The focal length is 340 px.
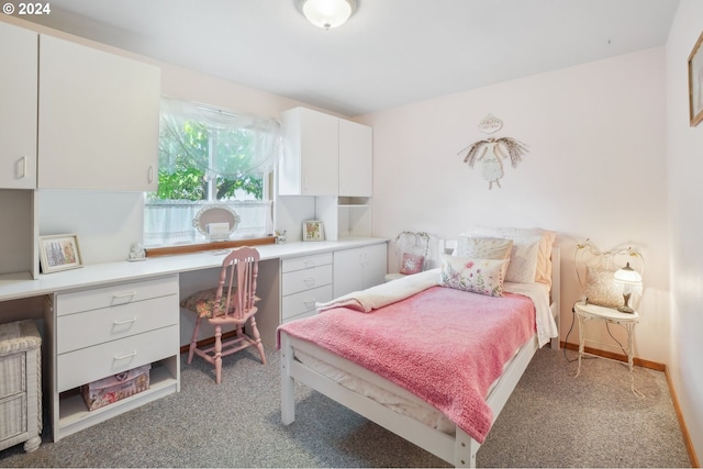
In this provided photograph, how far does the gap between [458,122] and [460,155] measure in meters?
0.34

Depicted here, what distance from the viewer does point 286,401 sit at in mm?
1915

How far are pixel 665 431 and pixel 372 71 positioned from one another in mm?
3091

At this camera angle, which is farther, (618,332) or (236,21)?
(618,332)

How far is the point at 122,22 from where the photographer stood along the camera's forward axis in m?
2.15

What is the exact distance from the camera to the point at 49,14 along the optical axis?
206cm

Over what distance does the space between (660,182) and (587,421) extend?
181 centimetres

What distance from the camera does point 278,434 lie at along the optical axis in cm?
186

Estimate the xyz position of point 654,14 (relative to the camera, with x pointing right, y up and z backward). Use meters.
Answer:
(1.83, 1.33, -2.07)

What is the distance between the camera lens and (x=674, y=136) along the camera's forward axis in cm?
218

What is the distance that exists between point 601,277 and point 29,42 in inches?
155

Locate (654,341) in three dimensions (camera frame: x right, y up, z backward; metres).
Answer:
(2.30, -0.81, -2.60)

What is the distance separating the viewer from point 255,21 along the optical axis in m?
2.14

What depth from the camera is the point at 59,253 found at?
85.4 inches

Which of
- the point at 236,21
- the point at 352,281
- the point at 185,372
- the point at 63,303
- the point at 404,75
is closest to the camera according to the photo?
the point at 63,303

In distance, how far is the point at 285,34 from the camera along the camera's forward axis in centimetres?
230

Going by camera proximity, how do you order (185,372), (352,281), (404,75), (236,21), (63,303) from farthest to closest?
(352,281), (404,75), (185,372), (236,21), (63,303)

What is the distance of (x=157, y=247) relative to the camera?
8.95 ft

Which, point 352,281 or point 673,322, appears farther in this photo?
point 352,281

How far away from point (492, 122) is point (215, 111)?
2.54m

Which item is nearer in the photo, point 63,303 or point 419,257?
point 63,303

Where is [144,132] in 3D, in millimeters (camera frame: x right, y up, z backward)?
(-1382, 682, -2285)

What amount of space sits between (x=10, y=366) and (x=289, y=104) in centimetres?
299
